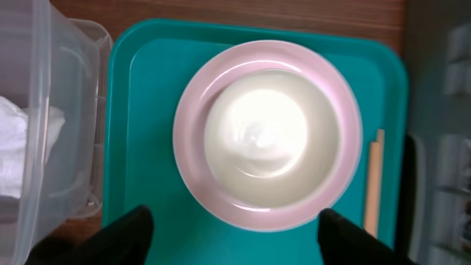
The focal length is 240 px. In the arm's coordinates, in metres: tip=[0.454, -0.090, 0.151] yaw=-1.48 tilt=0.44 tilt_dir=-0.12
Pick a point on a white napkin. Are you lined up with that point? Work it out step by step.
White napkin: at (13, 117)
Going straight down, the gripper lands at: (220, 161)
Gap right in the image ≈ -0.179 m
Gap up in the image ≈ 0.042 m
Image right, in the arm's axes = (cos(yaw), sin(yaw)) = (cos(-1.48), sin(-1.48)) = (0.091, -0.996)
Image up, in the arm's axes = (-sin(yaw), cos(yaw)) = (0.996, 0.091)
Move = gap right * image right + gap up * image up = -0.179 * (0.091, -0.996) + 0.042 * (0.996, 0.091) = (0.026, 0.182) m
New position = tip + move = (0.454, -0.090) + (0.026, 0.182) = (0.480, 0.092) m
Distance to move = sqrt(0.026^2 + 0.182^2) = 0.184 m
Lined up (within 0.02 m)? 0.184 >= 0.02, so no
